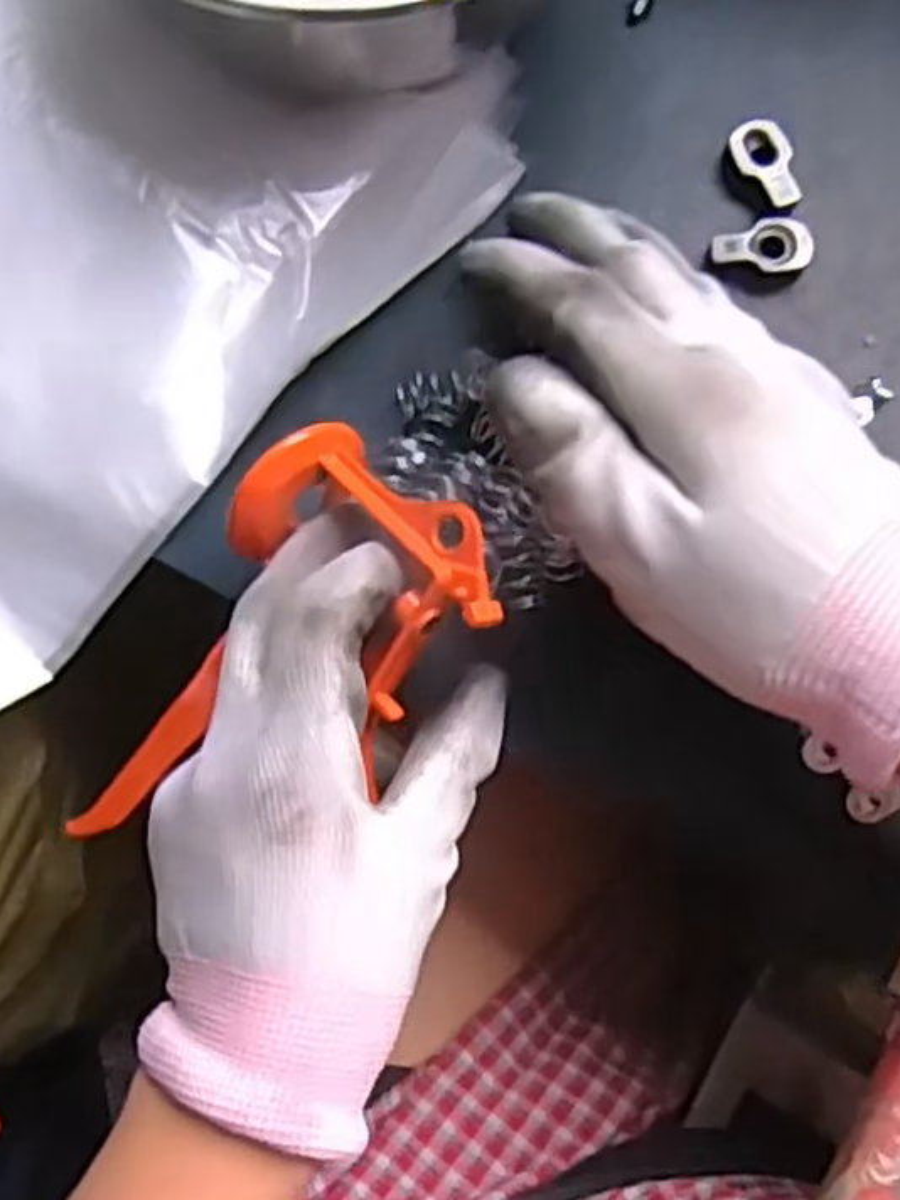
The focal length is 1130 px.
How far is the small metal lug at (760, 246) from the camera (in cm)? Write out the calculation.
Edges: (708, 252), (815, 245)
Actual size ~ 3.2 cm
Size in pixels = sqrt((815 - 708)**2 + (252 - 245)**2) = 107 px
Distance from the camera = focal length * actual size / size in pixels = 1130 * 3.2 / 107 = 33.8 cm
